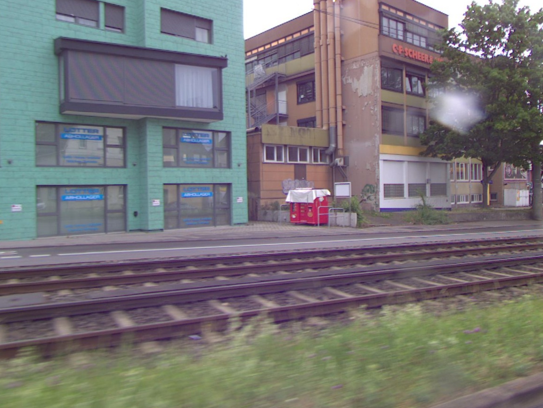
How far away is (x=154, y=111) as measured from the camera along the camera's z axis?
23.7 meters

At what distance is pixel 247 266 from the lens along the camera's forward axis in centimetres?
900

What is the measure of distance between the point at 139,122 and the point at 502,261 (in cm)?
1937

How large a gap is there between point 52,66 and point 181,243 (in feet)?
42.3

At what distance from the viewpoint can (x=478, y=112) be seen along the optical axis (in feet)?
100

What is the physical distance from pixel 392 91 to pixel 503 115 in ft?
26.2

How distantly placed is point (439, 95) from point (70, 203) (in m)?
25.1

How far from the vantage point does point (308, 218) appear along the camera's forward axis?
26.2m

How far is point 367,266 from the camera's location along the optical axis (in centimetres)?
915

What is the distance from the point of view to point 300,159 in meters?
34.3

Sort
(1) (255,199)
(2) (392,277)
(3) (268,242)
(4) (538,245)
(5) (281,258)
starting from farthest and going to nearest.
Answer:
1. (1) (255,199)
2. (3) (268,242)
3. (4) (538,245)
4. (5) (281,258)
5. (2) (392,277)

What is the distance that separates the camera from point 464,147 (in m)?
31.6

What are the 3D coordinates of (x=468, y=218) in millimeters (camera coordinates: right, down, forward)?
(12478, 860, 29391)

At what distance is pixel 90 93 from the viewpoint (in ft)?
72.0

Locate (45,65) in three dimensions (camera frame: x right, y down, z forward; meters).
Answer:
(-10.74, -6.32, 21.87)

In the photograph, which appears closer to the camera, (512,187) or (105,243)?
(105,243)

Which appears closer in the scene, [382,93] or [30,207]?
[30,207]

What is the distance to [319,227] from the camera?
2255 cm

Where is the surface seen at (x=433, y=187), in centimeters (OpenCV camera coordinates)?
(1350, -135, 3850)

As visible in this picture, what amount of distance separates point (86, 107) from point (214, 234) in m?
9.29

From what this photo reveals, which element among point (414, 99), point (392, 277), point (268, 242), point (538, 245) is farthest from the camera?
point (414, 99)

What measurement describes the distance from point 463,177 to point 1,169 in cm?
4466
